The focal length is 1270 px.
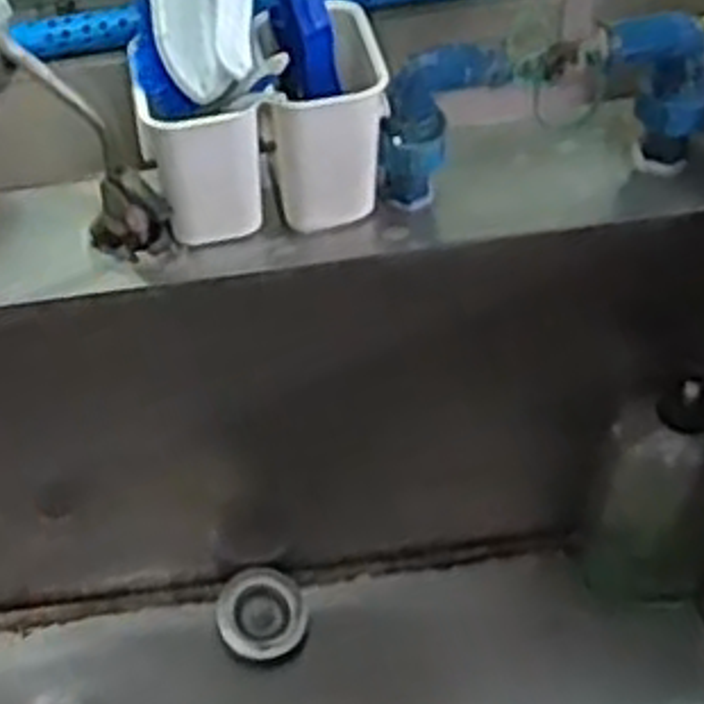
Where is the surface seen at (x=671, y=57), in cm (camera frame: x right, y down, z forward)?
(18.7, -17.4, 75.9)

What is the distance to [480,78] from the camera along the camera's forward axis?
736 mm

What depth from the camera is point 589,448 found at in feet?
3.418

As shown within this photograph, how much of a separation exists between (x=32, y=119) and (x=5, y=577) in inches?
17.12

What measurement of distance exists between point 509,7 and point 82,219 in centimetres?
30.5

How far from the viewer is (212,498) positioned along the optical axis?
1121 mm

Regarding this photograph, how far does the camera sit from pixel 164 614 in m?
1.087

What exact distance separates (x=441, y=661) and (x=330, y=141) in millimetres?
499

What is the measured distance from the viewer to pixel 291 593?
1.079m

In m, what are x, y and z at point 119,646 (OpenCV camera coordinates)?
(-0.192, 0.237, 1.070)

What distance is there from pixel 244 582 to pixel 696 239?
457mm

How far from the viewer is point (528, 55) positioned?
28.96 inches

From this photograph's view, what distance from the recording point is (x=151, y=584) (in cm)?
109.8

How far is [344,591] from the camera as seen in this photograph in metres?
1.103

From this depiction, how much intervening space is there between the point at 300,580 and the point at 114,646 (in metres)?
0.163

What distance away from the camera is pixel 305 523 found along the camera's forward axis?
112.4 cm

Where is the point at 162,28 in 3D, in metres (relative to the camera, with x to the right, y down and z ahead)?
(-0.107, -0.184, 0.704)
